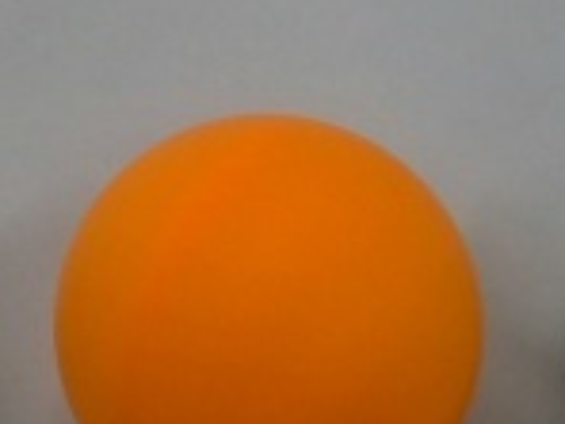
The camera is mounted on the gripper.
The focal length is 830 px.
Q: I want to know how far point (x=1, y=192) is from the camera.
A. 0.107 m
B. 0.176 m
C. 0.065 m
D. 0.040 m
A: A. 0.107 m
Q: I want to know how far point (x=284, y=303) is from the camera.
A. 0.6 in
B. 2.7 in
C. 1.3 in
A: B. 2.7 in
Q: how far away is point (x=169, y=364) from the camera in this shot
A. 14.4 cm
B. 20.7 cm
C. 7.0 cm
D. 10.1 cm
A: C. 7.0 cm
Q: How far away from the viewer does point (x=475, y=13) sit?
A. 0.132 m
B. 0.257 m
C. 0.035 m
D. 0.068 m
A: A. 0.132 m
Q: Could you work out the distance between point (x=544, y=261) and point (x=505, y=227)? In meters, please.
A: 0.006 m
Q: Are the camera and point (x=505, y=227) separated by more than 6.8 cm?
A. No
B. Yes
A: B. Yes
